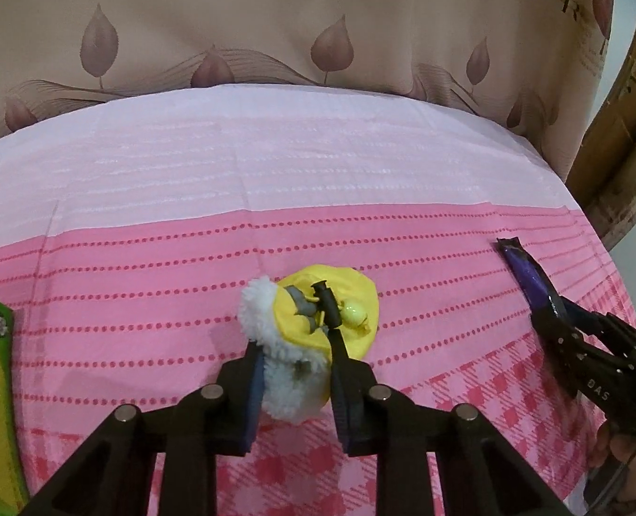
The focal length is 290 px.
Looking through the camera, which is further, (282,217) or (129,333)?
(282,217)

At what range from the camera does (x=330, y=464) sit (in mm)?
113

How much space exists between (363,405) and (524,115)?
2.154 ft

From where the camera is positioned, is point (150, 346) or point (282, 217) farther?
point (282, 217)

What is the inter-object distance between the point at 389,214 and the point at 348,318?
0.125m

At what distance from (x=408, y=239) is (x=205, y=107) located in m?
0.239

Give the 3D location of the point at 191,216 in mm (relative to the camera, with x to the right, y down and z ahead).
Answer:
(-84, -28, 178)

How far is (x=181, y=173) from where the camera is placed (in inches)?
7.83

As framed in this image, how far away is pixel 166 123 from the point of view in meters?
0.233

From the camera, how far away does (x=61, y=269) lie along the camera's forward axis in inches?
5.16

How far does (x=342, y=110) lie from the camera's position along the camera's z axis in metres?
0.300

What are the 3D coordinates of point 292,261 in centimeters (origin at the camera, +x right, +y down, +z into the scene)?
(-1.5, 0.2, 17.5)

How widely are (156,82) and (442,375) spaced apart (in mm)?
400

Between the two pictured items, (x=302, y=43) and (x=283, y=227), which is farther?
(x=302, y=43)

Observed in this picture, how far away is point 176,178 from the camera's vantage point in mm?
196

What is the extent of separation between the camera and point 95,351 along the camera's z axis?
114 millimetres

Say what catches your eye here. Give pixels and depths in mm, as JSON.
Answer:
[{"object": "pink cloth", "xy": [159, 292], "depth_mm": 144}, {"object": "leaf-print curtain", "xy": [300, 29], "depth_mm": 256}, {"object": "yellow plush toy", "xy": [324, 316], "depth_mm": 110}]

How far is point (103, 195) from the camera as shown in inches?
6.78
